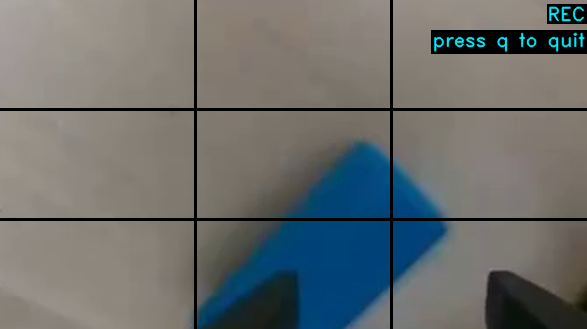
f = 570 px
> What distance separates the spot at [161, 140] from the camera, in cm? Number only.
13.6
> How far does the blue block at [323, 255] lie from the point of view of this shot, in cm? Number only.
12.8
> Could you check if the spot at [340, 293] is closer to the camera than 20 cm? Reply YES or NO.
YES
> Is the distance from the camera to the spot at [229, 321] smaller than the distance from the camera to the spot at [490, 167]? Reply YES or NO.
YES
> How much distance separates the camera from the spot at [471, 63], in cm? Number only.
13.2
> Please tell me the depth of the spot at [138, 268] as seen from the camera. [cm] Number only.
14.8
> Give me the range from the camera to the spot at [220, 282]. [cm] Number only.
15.1
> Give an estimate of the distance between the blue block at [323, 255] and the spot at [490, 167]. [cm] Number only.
4.9
